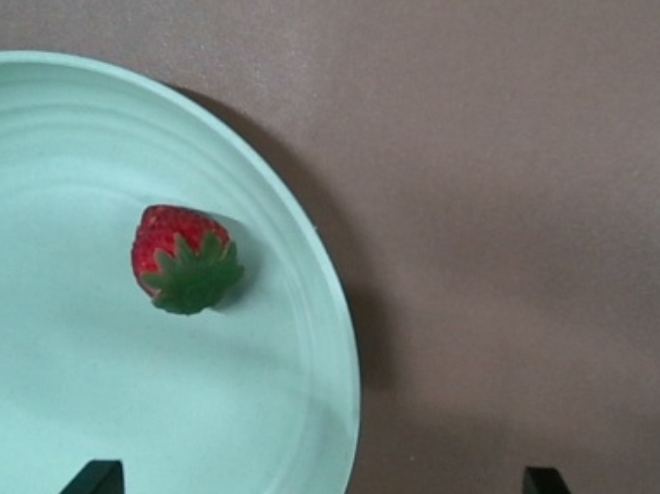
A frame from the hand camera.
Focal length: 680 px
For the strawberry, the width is 3 centimeters.
